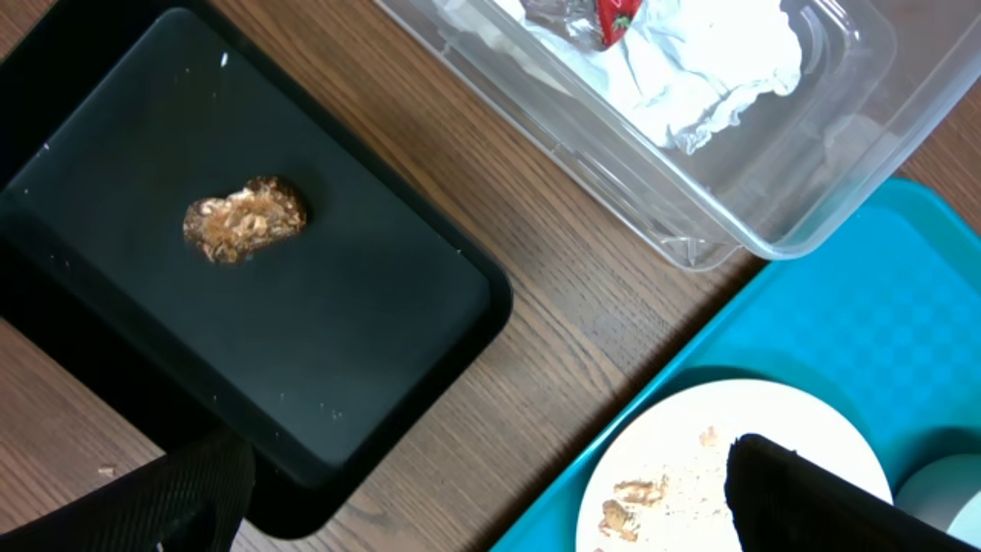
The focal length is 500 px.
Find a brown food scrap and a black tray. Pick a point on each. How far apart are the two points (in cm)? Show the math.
Brown food scrap: pixel (239, 223), depth ≈ 27.2 cm
Black tray: pixel (301, 345), depth ≈ 29.6 cm
Gap across the image ≈ 7.5 cm
Depth gap = 29.6 - 27.2 = 2.4 cm
Distance = sqrt(gap across the image^2 + depth gap^2) = sqrt(7.5^2 + 2.4^2) = 7.9 cm
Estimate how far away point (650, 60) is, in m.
0.281
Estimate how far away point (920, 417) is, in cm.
31.4
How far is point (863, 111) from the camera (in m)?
0.290
